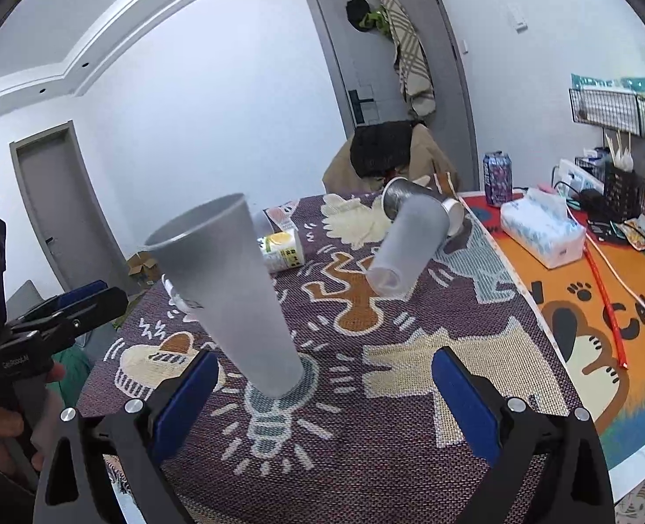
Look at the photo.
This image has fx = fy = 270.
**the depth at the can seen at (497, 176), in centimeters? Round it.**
45 centimeters.

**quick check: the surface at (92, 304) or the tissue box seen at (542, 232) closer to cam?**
The surface at (92, 304).

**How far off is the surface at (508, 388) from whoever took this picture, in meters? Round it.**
0.18 meters.

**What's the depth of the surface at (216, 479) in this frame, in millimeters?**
169 millimeters.

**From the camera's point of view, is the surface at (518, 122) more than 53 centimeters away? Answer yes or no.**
Yes.

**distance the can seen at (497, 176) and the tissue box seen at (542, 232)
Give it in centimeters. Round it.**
21 centimeters.

